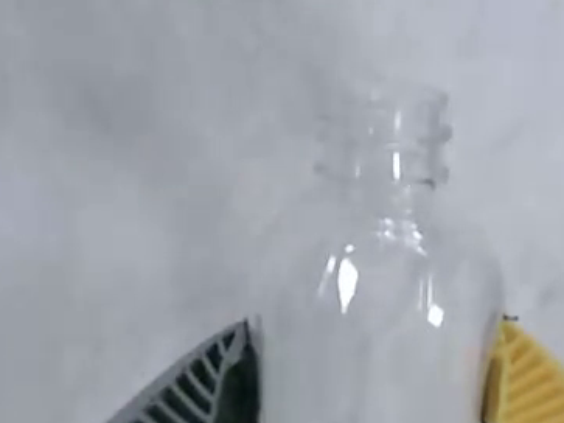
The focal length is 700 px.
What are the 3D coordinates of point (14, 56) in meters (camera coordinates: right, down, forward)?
(-0.061, -0.036, 0.170)

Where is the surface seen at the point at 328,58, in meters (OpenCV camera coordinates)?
(0.011, -0.037, 0.169)

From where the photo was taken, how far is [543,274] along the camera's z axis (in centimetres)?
17.3

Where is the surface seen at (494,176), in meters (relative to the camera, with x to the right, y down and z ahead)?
(0.053, -0.009, 0.171)

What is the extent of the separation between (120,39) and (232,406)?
0.315 feet

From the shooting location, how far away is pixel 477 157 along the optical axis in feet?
0.56

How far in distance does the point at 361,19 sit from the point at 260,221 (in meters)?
0.05

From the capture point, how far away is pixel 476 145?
171 mm

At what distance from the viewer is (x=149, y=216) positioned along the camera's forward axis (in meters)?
0.17

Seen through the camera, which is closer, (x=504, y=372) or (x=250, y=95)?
(x=504, y=372)

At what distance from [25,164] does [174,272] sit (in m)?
0.04

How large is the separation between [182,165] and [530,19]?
0.300 ft

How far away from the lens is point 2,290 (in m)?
0.17

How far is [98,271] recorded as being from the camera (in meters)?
0.17

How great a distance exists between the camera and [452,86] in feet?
0.56

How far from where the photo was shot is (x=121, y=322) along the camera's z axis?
0.17 meters

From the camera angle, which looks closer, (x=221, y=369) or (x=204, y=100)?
(x=221, y=369)

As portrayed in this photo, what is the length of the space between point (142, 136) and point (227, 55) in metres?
0.03

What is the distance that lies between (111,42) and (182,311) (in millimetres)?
65

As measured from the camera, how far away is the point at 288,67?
16.9cm

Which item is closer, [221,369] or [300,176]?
[221,369]
